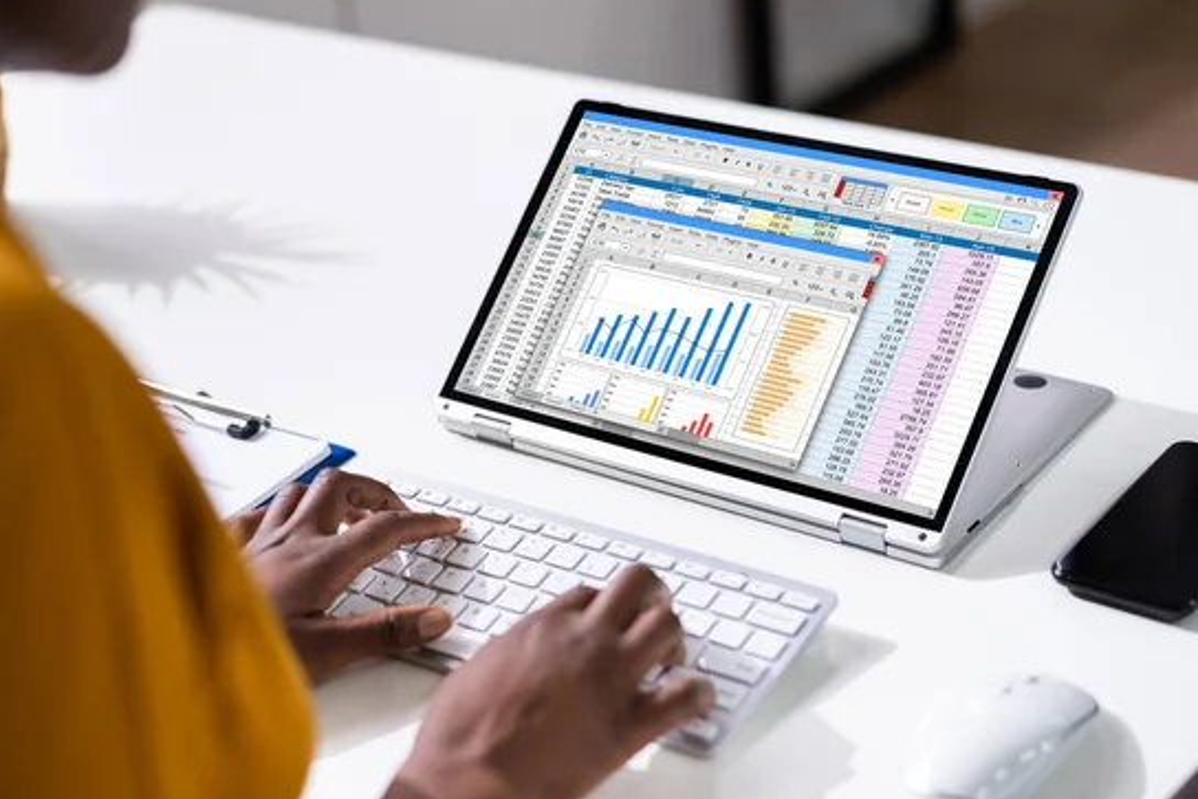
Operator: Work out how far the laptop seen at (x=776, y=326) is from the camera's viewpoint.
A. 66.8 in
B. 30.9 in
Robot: A. 66.8 in
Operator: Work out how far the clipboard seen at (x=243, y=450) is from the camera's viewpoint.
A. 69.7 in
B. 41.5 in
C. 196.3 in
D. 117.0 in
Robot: A. 69.7 in
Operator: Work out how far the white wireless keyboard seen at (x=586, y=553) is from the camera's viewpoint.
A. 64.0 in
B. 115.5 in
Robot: A. 64.0 in
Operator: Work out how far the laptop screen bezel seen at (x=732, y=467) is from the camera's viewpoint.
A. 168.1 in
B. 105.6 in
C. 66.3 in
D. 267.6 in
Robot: C. 66.3 in
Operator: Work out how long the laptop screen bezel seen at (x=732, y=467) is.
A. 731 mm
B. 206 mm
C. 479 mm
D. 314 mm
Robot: D. 314 mm
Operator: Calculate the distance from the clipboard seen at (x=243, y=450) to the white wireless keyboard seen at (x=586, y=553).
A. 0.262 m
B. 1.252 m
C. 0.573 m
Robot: A. 0.262 m
